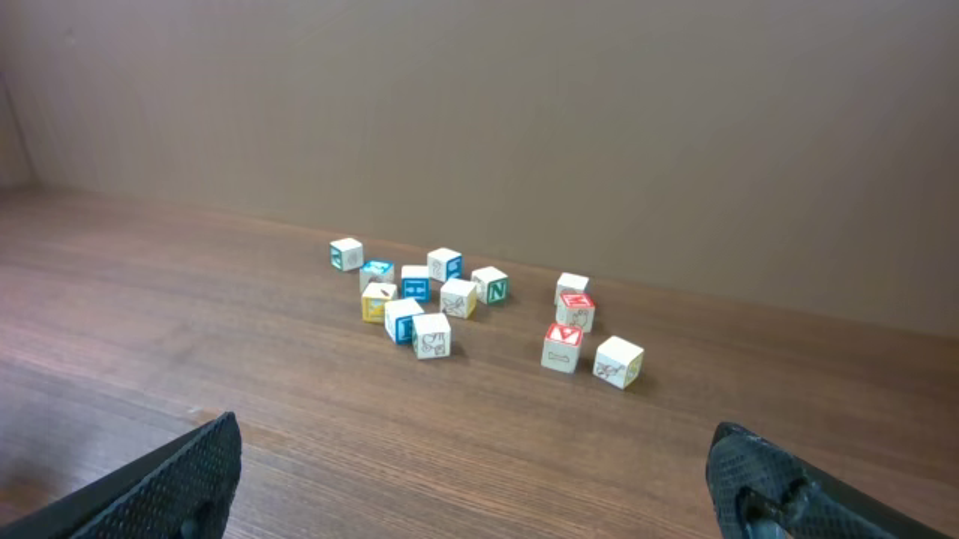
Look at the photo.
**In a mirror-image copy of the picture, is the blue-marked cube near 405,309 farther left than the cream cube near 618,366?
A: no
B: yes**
A

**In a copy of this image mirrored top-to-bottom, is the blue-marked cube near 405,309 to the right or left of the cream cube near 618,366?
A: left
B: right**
A

